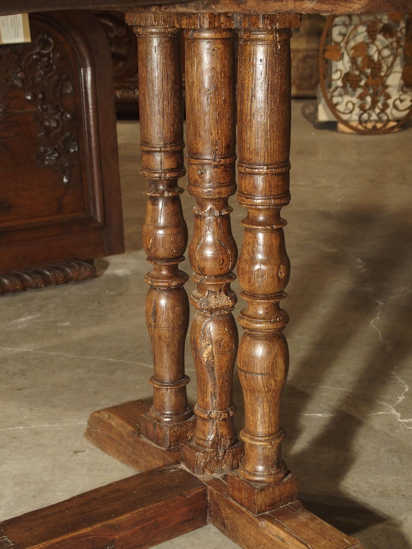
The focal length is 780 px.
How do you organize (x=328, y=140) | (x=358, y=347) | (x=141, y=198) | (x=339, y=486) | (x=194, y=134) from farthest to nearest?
(x=328, y=140), (x=141, y=198), (x=358, y=347), (x=339, y=486), (x=194, y=134)

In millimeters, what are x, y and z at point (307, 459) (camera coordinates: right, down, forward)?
(277, 505, 2123)

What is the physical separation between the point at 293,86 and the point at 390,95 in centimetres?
255

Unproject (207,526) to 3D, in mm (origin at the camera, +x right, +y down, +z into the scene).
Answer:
(4, 587, 1812)

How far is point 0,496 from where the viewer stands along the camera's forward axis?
1944 mm

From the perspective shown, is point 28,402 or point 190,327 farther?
point 190,327

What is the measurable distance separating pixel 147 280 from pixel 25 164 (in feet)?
5.76

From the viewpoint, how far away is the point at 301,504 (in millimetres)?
1679

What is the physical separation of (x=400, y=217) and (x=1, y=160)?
2321 mm

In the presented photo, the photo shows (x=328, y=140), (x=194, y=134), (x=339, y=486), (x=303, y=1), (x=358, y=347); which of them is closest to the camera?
(x=303, y=1)

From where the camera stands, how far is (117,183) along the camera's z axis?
3.67 meters

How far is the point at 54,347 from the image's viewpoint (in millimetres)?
2889

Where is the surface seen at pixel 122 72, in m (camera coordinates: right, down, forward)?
(-0.82, -1.97, 7.62)

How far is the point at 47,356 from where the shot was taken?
9.25 ft

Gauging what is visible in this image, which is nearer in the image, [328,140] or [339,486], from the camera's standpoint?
[339,486]

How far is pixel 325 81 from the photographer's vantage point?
24.6ft

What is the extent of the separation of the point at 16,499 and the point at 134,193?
3.44m

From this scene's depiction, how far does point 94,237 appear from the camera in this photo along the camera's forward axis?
12.1 feet

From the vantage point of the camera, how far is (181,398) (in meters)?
1.97

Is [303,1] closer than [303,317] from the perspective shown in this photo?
Yes

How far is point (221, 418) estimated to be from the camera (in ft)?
5.90

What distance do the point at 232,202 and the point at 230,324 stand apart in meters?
3.31

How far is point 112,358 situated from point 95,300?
0.64m
